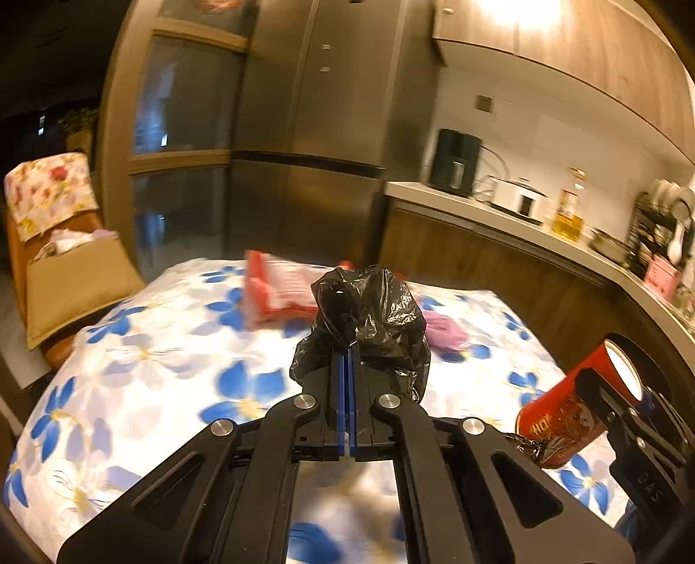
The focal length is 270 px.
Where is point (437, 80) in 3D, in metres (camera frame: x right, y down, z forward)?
(0.497, -1.107, 1.089)

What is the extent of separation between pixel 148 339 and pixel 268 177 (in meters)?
0.914

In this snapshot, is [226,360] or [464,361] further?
[464,361]

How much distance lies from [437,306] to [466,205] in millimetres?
519

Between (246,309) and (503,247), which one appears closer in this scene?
(246,309)

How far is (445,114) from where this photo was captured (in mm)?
1184

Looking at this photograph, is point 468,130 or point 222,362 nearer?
point 222,362

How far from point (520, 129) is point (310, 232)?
1.229 m

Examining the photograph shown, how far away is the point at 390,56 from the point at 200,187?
982 millimetres

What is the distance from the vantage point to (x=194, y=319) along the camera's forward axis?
0.311m

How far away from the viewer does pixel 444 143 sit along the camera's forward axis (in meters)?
1.058

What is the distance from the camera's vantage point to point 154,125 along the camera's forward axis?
2.372ft

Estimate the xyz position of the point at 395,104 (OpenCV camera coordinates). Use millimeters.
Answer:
(166, -604, 746)

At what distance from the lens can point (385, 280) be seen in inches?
6.12

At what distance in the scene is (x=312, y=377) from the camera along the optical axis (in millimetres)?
99

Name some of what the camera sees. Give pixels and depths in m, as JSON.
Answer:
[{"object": "crumpled black bag", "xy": [369, 313], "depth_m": 0.140}]

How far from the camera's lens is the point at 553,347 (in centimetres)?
82.9

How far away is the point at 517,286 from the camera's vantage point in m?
0.842
